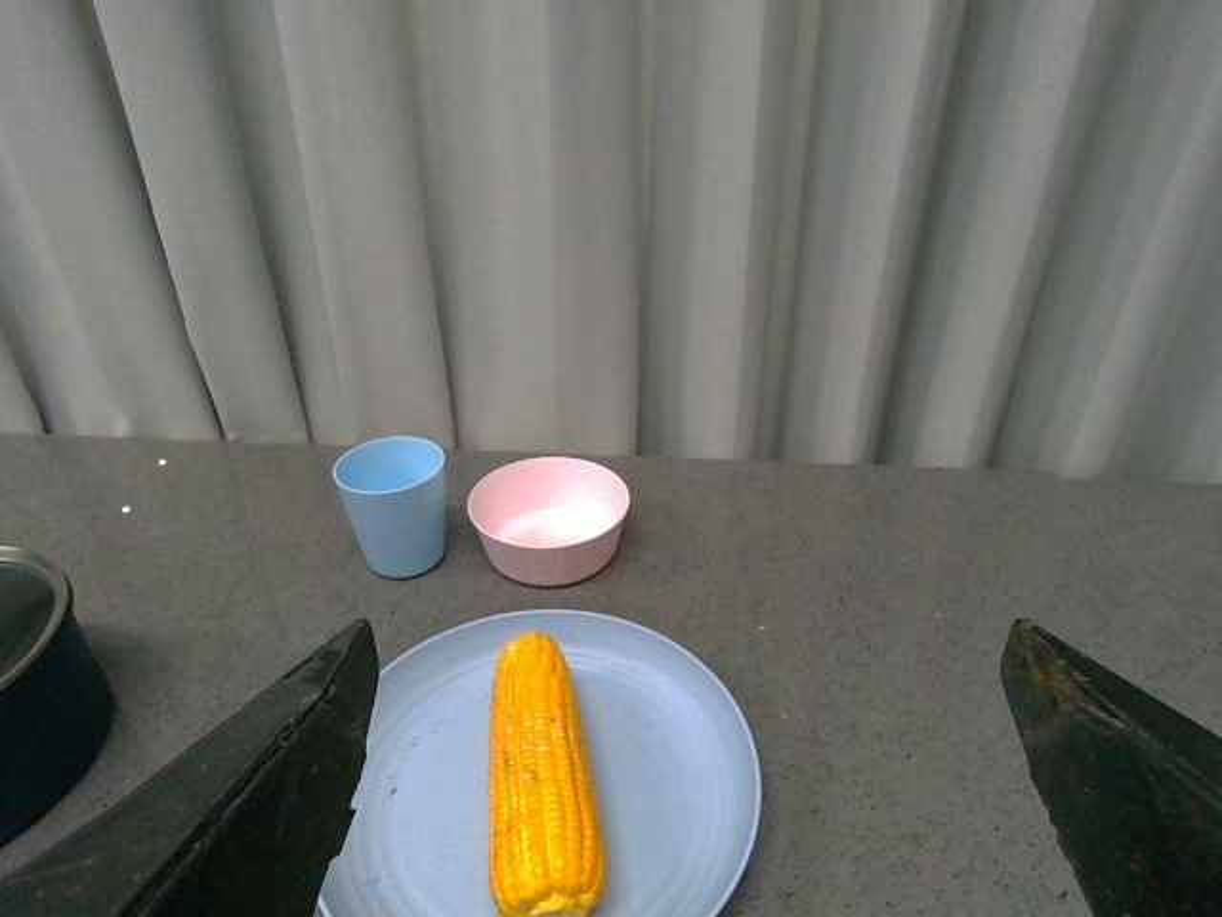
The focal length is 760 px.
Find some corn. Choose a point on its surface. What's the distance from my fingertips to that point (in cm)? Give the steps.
Where the fingertips would meet: pixel (671, 638), depth: about 10.0 cm
Corn: pixel (541, 770), depth: about 35.4 cm
Ahead = object depth - fingertip depth = 35.4 - 10.0 = 25.4 cm
Right of the fingertips: about -4.1 cm
Down from the fingertips: about 11.9 cm
Total distance = sqrt(ahead^2 + right^2 + down^2) = sqrt(25.4^2 + (-4.1)^2 + 11.9^2) = 28.3 cm
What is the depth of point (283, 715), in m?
0.078
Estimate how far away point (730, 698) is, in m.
0.418
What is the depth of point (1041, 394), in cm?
69.6
